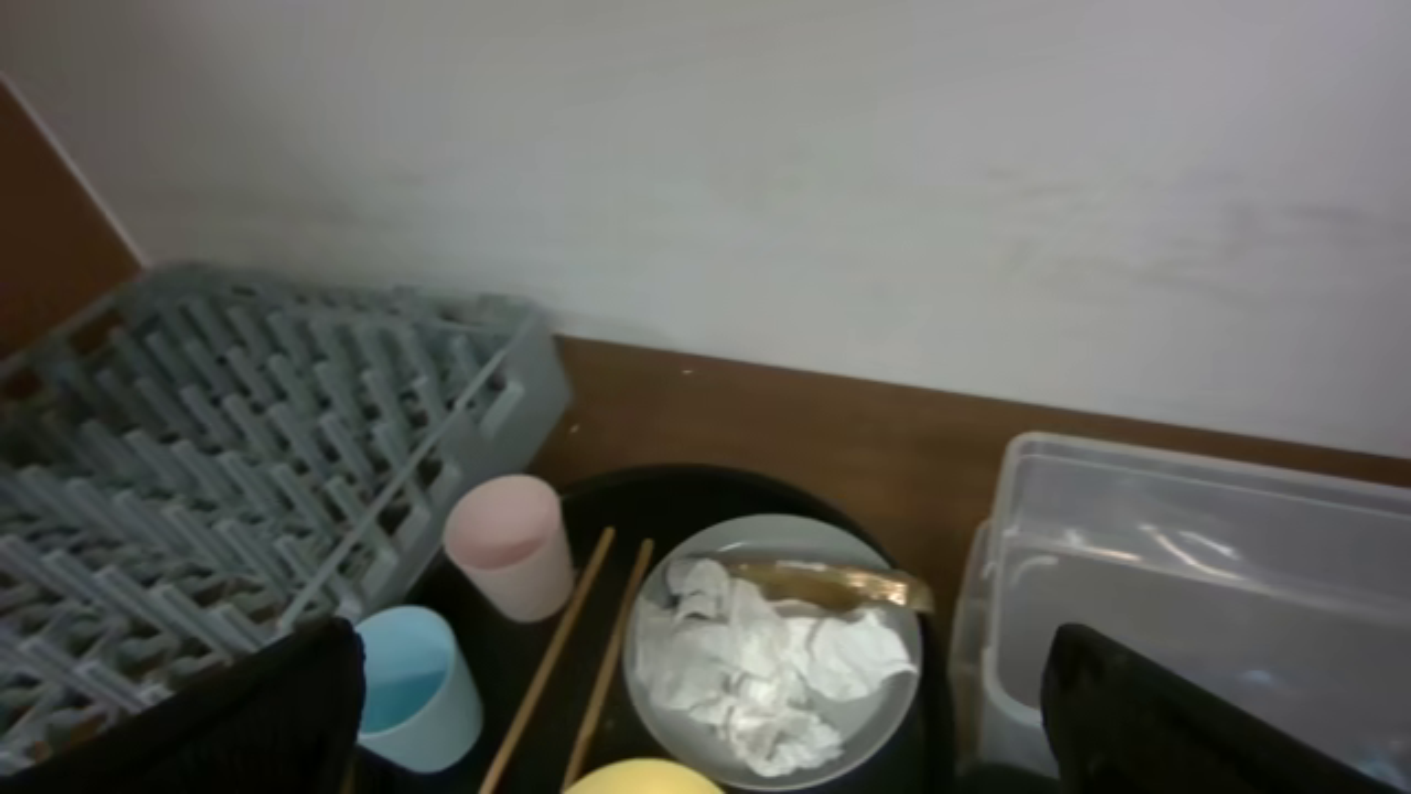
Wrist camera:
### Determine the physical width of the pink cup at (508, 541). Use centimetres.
7.2 cm.

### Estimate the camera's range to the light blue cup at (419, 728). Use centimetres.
38.3 cm.

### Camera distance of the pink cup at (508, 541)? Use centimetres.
48.8 cm.

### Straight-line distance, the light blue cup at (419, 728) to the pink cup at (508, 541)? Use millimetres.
134 mm.

